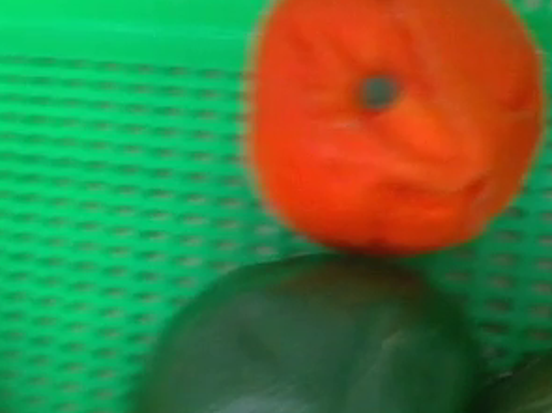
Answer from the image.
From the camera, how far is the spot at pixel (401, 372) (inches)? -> 6.3 inches.
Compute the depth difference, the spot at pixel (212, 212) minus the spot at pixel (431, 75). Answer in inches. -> 3.1 inches.
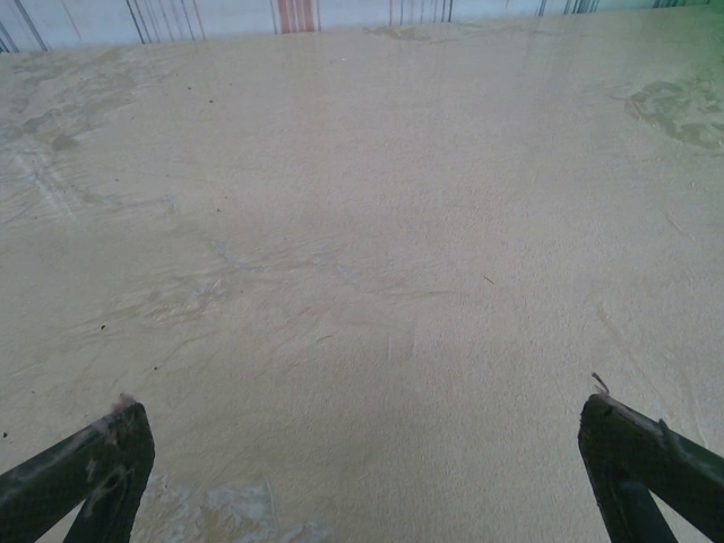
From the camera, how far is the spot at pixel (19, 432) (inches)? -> 6.4 inches.
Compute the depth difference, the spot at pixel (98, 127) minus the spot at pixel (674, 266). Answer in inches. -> 3.3 inches.
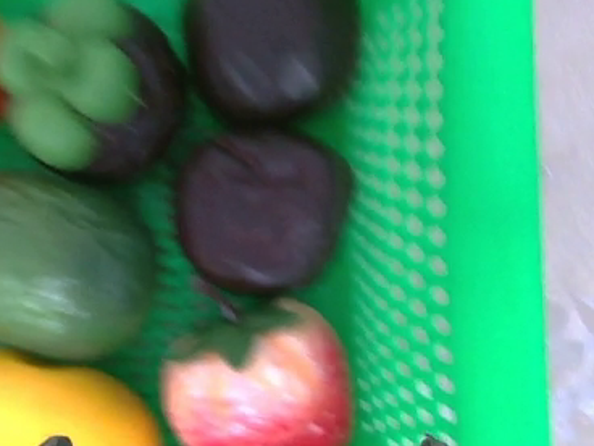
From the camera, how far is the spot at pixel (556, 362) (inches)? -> 9.5 inches.
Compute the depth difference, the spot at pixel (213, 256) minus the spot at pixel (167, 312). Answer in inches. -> -1.5 inches.
